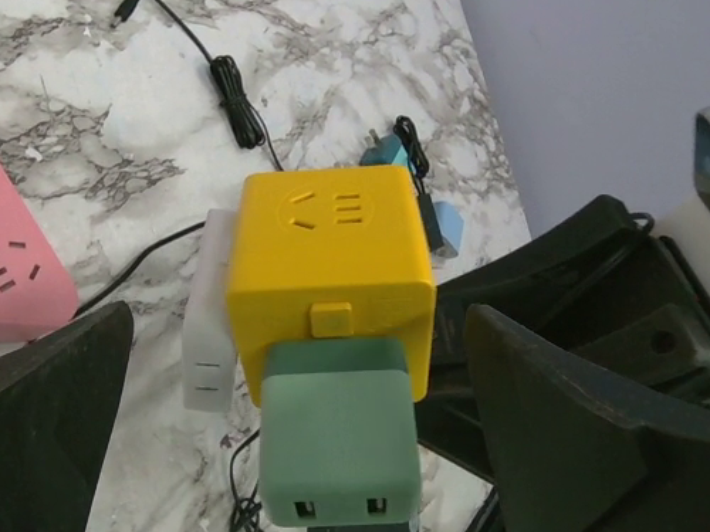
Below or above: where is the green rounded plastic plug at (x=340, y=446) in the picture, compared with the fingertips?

below

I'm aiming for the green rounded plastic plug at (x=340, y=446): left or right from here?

right

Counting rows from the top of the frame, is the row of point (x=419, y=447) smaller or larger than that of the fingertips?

larger

